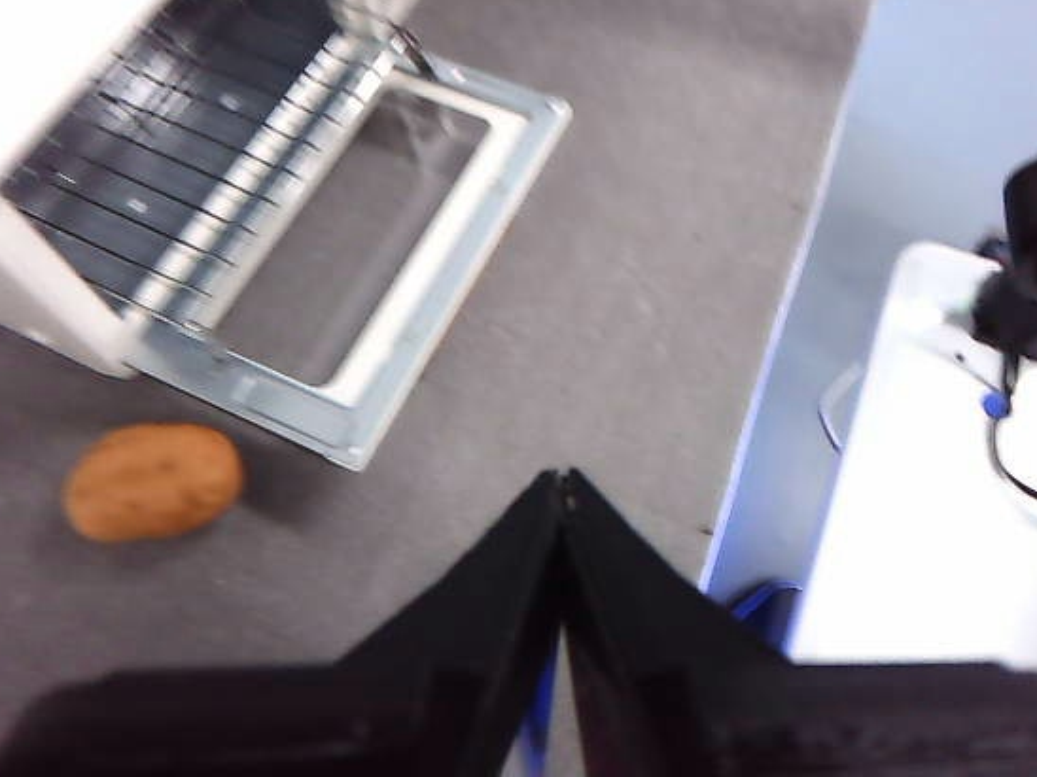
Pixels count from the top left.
What's the camera's distance to the white stand? Answer in a sentence.
That's 52.5 cm.
Determine the physical width of the potato. Tell me briefly.
Roughly 6.6 cm.
I want to know how far the potato seen at [154, 479] is from the white stand seen at [962, 496]. Tell me briefly.
Just about 47.1 cm.
